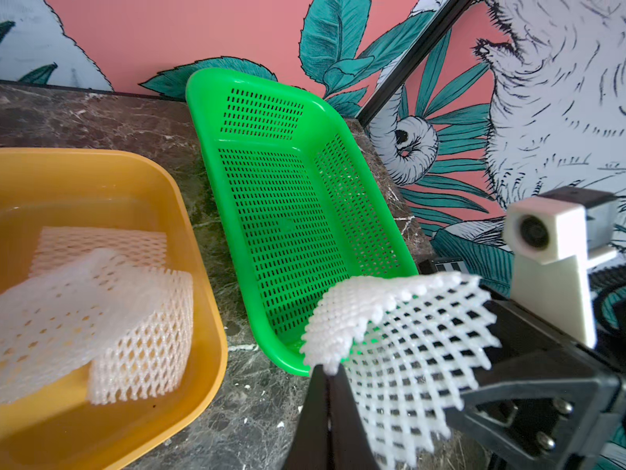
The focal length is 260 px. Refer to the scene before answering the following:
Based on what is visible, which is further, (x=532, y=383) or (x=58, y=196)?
(x=58, y=196)

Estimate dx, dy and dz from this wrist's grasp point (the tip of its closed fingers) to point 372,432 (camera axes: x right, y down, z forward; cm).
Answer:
(1.8, 2.4, 0.7)

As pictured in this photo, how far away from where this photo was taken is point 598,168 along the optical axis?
43.3 cm

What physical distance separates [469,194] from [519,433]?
1.834ft

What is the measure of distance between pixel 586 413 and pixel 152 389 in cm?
28.5

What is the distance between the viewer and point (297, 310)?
36.7 centimetres

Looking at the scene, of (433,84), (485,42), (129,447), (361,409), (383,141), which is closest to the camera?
(361,409)

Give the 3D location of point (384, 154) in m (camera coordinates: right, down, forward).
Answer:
(0.209, -0.217, 0.744)

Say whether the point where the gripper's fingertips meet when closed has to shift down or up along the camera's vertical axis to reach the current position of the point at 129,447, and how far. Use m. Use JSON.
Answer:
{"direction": "down", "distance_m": 0.093}

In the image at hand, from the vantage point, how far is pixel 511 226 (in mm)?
162

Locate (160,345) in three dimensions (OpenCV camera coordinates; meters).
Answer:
(-0.127, 0.086, 0.231)

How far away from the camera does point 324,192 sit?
0.493 meters

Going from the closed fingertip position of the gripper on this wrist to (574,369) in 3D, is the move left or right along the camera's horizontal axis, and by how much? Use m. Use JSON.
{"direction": "right", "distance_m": 0.122}

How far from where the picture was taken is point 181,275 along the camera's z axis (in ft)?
0.842

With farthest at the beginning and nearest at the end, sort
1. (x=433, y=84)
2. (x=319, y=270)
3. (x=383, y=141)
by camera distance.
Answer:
(x=383, y=141)
(x=433, y=84)
(x=319, y=270)

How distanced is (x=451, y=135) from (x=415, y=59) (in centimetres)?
19.6

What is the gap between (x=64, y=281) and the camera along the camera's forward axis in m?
0.209

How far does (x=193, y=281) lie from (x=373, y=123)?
0.662 metres

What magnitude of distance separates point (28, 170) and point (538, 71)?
0.748 metres

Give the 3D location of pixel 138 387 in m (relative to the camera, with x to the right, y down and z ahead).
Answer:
(-0.139, 0.114, 0.222)

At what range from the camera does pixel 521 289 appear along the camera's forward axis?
18.0cm

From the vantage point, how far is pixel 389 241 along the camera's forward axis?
40.7 cm

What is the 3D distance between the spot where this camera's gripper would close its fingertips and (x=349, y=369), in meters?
0.023

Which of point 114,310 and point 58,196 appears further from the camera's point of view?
point 58,196

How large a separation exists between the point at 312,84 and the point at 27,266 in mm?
531

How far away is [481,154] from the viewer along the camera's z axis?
1.850ft

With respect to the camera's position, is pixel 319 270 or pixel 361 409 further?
pixel 319 270
